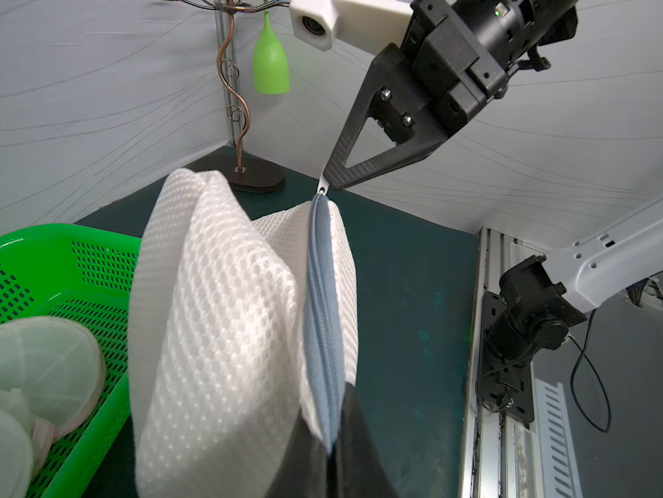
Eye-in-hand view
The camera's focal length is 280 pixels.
The camera depth at pixel (514,301) is thirty-seven centimetres.
In this image, the depth of pixel (174,213) is roughly twelve centimetres.
Pixel (217,39) has a depth from the camera of sixty-eight centimetres.
